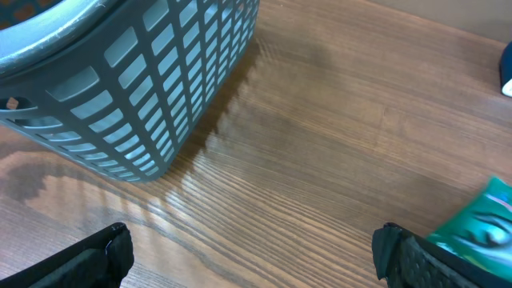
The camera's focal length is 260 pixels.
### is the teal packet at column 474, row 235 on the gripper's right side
Yes.

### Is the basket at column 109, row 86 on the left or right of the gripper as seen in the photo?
Left.

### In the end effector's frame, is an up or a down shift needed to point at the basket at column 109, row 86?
Up.

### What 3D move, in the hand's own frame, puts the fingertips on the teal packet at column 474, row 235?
30 centimeters right, 20 centimeters down, 19 centimeters forward.

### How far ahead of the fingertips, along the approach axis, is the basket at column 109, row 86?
About 9 centimeters.

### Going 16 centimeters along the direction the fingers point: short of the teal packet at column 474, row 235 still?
Yes.

